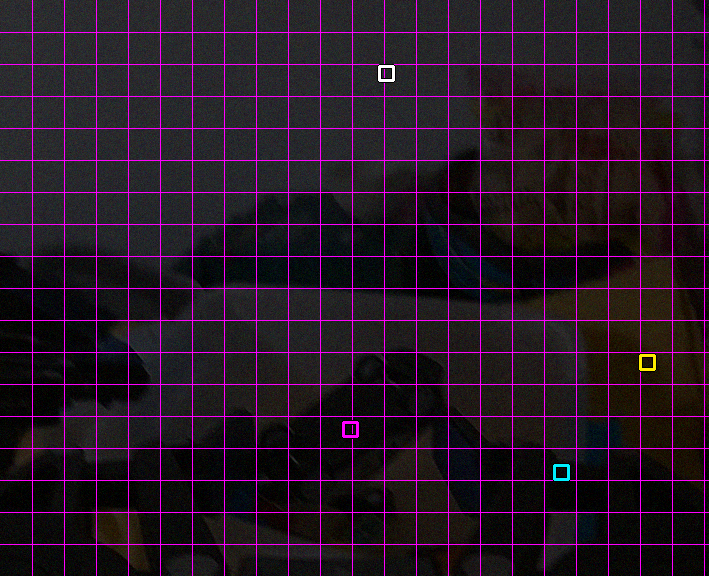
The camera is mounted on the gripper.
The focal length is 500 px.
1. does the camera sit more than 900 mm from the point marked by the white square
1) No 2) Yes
1
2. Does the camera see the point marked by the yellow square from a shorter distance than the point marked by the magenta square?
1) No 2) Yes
1
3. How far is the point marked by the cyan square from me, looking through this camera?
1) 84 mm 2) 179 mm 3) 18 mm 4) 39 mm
1
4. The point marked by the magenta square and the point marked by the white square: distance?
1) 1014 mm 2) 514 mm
2
